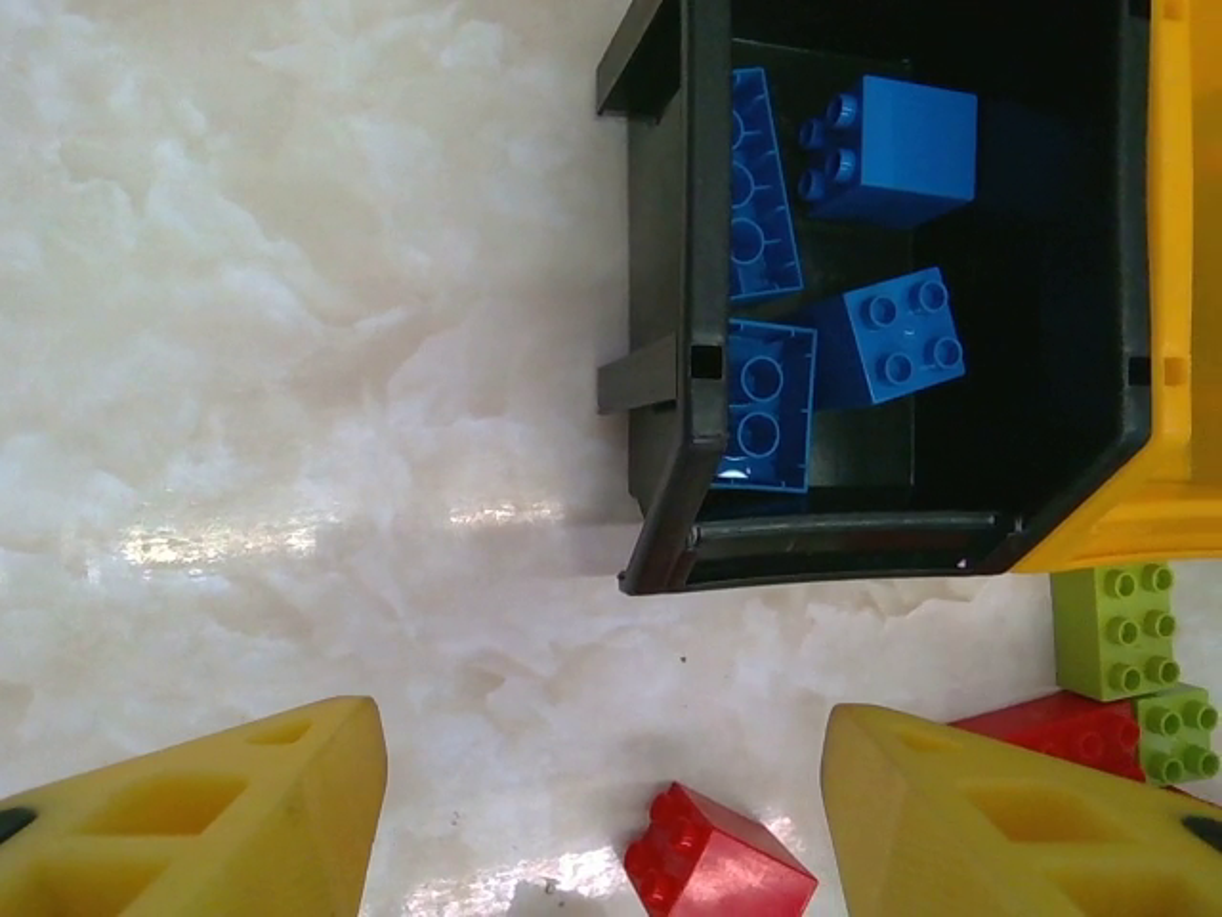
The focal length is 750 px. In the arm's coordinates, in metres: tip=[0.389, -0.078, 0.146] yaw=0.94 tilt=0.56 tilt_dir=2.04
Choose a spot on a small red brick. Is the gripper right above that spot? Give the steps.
Small red brick: at (720, 864)
Going straight down, the gripper lands at: (479, 598)
Offset right in the image ≈ 0.064 m
Offset up in the image ≈ -0.070 m
Image right, in the arm's axes = (cos(yaw), sin(yaw)) = (cos(0.94), sin(0.94)) = (0.590, 0.808)
Image up, in the arm's axes = (-sin(yaw), cos(yaw)) = (-0.808, 0.590)
Move = offset right * image right + offset up * image up = 0.064 * (0.590, 0.808) + (-0.070) * (-0.808, 0.590) = (0.094, 0.010) m
New position = tip + move = (0.389, -0.078) + (0.094, 0.010) = (0.483, -0.068) m
Distance to move = sqrt(0.094^2 + 0.010^2) = 0.095 m
Lined up (within 0.02 m)? 0.095 >= 0.02, so no
